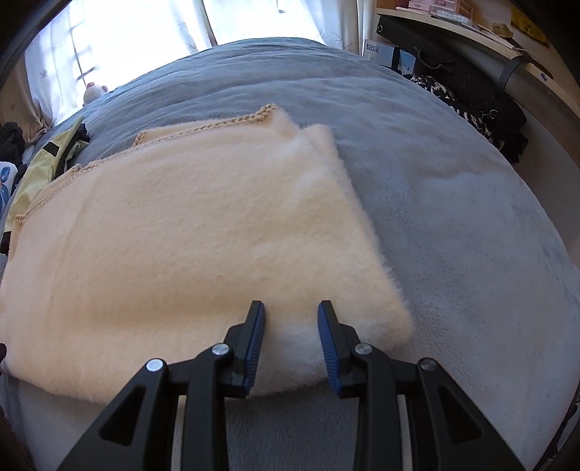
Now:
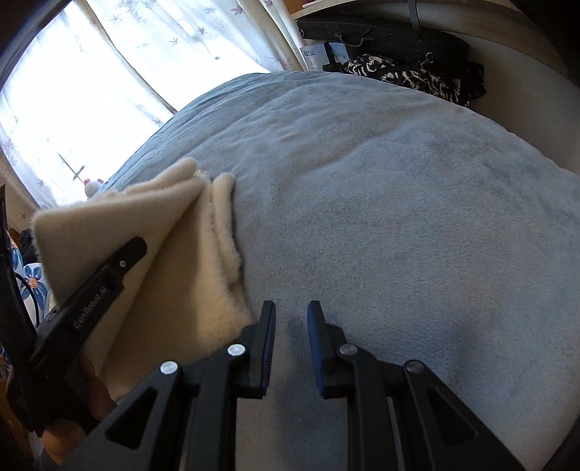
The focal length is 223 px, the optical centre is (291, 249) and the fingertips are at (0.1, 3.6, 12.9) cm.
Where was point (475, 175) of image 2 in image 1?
[536, 247]
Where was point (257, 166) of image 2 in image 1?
[369, 141]
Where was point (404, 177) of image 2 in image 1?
[502, 228]
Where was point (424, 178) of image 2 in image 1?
[514, 236]
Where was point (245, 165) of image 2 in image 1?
[348, 131]
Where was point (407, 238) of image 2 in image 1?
[511, 282]
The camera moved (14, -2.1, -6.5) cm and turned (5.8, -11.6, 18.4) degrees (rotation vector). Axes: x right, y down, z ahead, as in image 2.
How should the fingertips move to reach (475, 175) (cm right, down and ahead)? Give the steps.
Match in image 1: (536, 247)
Lens distortion: too large to triangulate
Depth by eye ≈ 14.9 cm
Right of the camera ≈ 17.6 cm
Down from the camera ≈ -7.1 cm
From the fingertips = (right, down, depth) - fingertips = (17.6, -7.1, 14.9) - (0.1, 3.6, 12.9) = (17.5, -10.7, 2.0) cm
Between the fingers? no
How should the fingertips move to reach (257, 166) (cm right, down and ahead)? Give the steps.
Match in image 1: (369, 141)
Lens distortion: noticeable, but triangulation still works here
Without the rotation = (369, 141) rotated by (-5.8, 11.6, -18.4) degrees = (381, 134)
Parallax in x = 381 - 257 = 124 px
Pixels from centre = 381 - 291 = 90 px
Depth = (focal length * move right - pixels from centre * move ahead) / parallax = (223 * 14 - 90 * (-6.5)) / 124 = (3122 - (-585)) / 124 = 3707 / 124 = 29.9 cm
Right of the camera ≈ -4.7 cm
Down from the camera ≈ -11.8 cm
From the fingertips = (right, down, depth) - fingertips = (-4.7, -11.8, 29.9) - (0.1, 3.6, 12.9) = (-4.8, -15.4, 17.0) cm
Between the fingers? no
